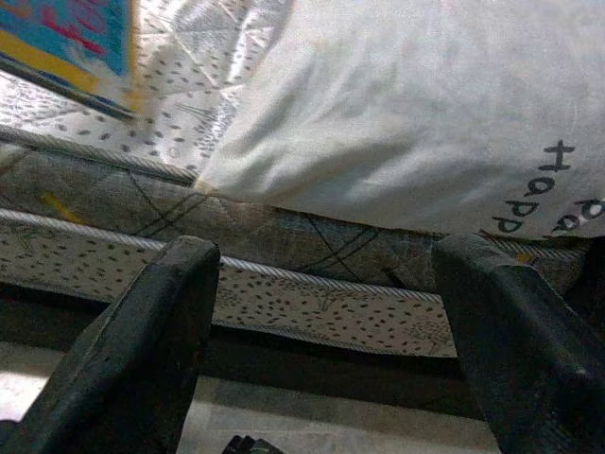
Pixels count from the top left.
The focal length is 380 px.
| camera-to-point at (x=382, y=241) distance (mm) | 302 |
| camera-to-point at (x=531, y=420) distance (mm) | 63 |
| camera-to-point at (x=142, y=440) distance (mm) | 61 |
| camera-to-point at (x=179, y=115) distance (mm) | 343 |
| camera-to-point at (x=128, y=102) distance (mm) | 321 |
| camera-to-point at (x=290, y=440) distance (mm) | 574 |
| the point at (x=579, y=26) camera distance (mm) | 225 |
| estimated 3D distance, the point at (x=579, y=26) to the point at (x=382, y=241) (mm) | 180 |
